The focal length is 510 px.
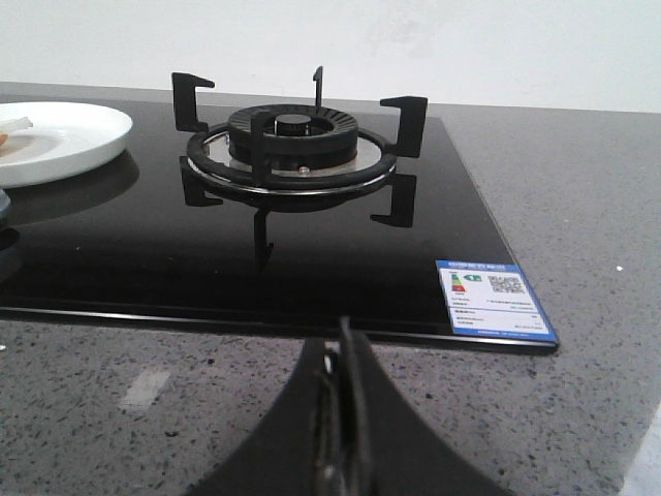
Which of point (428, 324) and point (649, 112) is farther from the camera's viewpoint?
point (649, 112)

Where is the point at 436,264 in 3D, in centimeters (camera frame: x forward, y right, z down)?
(29.0, 6.2, 1.6)

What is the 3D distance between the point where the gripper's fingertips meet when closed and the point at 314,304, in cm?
13.6

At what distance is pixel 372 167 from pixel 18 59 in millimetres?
566

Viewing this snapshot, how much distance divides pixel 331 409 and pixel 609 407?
169 mm

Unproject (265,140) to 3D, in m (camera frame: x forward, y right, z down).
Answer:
(0.386, -0.046, -0.073)

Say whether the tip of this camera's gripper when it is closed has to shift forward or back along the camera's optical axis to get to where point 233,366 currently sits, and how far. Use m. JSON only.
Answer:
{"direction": "forward", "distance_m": 0.102}

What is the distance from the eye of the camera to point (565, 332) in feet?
0.822

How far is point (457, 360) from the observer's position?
0.230 metres

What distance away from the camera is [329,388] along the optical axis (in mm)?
91

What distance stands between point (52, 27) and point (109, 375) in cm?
62.3

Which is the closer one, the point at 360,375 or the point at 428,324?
the point at 360,375

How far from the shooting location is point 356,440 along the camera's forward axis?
0.075 metres

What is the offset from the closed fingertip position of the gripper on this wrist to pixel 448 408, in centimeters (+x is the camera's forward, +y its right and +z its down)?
(8.6, 4.5, 3.6)

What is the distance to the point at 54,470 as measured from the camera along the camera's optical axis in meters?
0.171

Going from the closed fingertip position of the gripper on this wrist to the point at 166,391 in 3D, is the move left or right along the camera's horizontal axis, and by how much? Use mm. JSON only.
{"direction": "left", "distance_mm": 67}

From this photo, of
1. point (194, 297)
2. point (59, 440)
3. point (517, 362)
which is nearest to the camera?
point (59, 440)

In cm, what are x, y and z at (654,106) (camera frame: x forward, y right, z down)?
(67.1, 42.8, -16.9)

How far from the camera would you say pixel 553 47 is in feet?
2.123

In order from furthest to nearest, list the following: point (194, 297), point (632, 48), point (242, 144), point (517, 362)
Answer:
point (632, 48)
point (242, 144)
point (194, 297)
point (517, 362)

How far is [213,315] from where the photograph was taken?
242 mm

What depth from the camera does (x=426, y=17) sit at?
0.640m

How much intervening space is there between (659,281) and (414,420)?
0.924 feet

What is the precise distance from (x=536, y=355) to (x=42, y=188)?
33.2 centimetres

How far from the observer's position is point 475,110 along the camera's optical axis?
65.7cm

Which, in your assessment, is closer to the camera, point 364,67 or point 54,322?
point 54,322

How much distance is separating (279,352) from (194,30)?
0.558 metres
